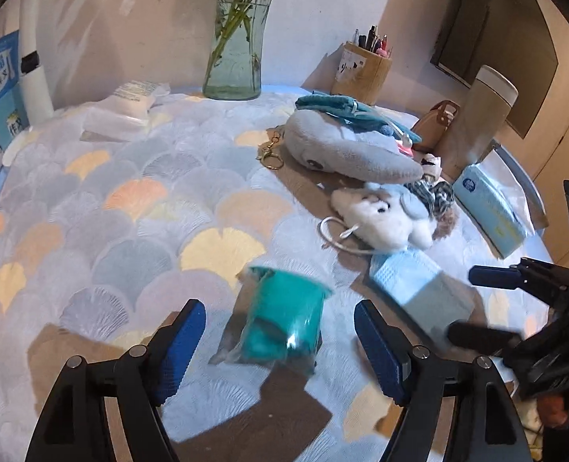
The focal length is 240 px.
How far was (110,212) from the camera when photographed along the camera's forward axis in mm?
153

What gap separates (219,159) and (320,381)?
0.197 metres

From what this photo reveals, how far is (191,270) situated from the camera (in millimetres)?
142

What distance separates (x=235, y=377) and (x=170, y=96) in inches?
14.59

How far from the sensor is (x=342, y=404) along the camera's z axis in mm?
108

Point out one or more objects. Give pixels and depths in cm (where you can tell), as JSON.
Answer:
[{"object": "glass vase", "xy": [237, 40]}, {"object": "brown pouch", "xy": [433, 121], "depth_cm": 29.4}, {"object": "blue tissue pack", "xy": [492, 208]}, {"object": "tall beige flask", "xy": [476, 114]}, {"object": "grey whale plush", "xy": [343, 149], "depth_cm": 17.1}, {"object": "white plush", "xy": [378, 216], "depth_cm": 16.3}]

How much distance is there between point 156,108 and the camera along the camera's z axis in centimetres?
25.9

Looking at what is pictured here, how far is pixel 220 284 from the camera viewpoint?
0.464 ft

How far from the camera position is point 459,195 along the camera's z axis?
0.274 m

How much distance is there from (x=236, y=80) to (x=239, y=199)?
23.4 centimetres

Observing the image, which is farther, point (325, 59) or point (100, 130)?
point (325, 59)

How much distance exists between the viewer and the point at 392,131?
8.05 inches

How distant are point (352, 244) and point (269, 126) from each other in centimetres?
17.3

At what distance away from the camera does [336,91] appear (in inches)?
15.68

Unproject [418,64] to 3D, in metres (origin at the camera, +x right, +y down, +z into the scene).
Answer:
(0.335, -0.414, 0.422)

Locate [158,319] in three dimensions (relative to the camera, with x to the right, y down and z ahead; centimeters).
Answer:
(-7.2, 5.0, 11.8)

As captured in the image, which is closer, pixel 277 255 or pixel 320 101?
pixel 277 255

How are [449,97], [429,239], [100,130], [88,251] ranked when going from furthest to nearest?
[449,97], [100,130], [429,239], [88,251]
